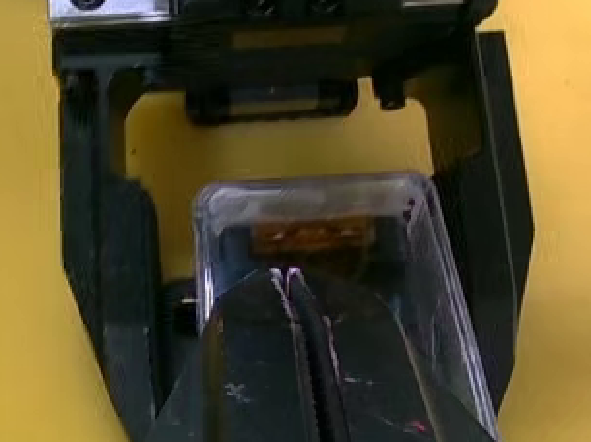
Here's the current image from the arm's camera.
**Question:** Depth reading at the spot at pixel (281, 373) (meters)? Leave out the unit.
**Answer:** 0.068

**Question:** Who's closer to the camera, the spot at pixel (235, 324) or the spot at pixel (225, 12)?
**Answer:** spot at pixel (235, 324)

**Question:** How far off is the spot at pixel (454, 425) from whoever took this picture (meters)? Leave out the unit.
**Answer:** 0.067

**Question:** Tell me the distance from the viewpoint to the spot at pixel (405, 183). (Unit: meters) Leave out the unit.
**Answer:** 0.135

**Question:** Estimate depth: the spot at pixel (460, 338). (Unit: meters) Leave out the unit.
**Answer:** 0.119

